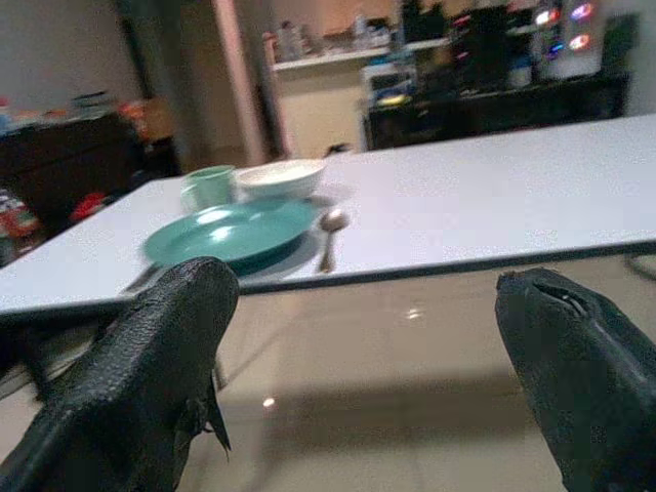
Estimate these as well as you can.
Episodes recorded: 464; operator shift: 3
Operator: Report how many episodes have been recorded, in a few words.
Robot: 464 episodes
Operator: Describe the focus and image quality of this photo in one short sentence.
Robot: The image is grainy and somewhat blurry, especially in the background.
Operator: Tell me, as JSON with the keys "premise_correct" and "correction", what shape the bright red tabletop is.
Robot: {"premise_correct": false, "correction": "The tabletop is white, not bright red, and it looks flat with straight edges."}
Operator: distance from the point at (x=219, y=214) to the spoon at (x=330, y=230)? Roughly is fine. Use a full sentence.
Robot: The point at (x=219, y=214) and the spoon at (x=330, y=230) are 18 cm apart.
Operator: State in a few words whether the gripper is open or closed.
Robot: The gripper is open.
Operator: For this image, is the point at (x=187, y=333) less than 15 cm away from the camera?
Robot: Yes.
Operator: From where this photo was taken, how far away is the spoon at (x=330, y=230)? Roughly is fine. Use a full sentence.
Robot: The spoon at (x=330, y=230) sits 60 cm from the camera.
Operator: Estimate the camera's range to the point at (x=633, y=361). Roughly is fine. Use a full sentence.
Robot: From the viewpoint of this photo, the point at (x=633, y=361) is 6 cm away.
